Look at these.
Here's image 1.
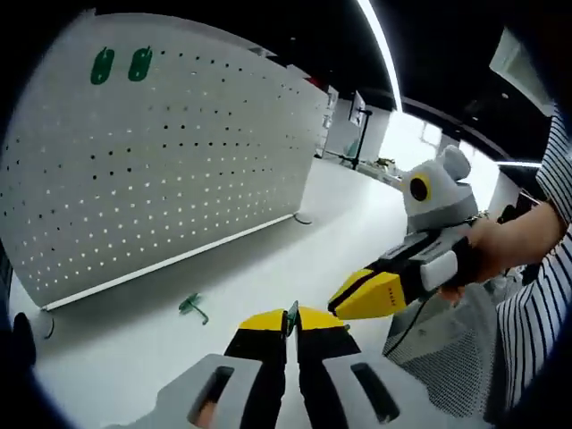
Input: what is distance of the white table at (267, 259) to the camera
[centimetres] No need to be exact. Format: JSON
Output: {"result_cm": 37}
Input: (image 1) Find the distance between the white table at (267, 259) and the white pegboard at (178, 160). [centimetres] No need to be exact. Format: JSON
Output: {"result_cm": 25}
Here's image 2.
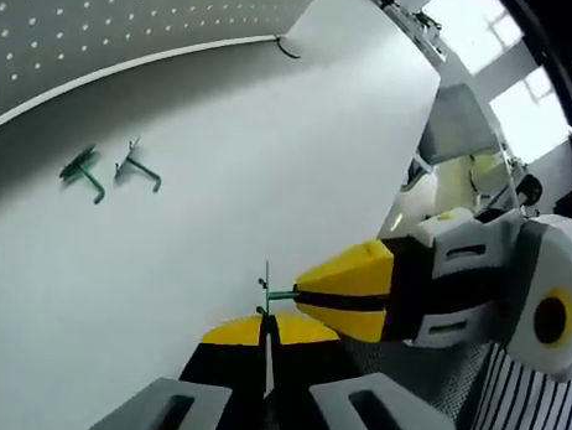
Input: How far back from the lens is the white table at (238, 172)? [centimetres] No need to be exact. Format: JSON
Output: {"result_cm": 27}
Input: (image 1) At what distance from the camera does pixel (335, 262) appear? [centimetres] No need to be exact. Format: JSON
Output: {"result_cm": 42}
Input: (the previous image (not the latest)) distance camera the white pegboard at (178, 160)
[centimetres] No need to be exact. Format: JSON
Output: {"result_cm": 23}
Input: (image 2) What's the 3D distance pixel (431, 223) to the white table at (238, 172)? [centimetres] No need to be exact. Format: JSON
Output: {"result_cm": 20}
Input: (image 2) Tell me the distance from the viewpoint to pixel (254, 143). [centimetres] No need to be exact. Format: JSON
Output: {"result_cm": 30}
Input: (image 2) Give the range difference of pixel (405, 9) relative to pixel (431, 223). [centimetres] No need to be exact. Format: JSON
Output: {"result_cm": 214}
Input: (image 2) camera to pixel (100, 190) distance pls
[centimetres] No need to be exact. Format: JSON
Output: {"result_cm": 18}
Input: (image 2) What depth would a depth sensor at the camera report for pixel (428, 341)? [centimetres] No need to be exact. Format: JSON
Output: {"result_cm": 12}
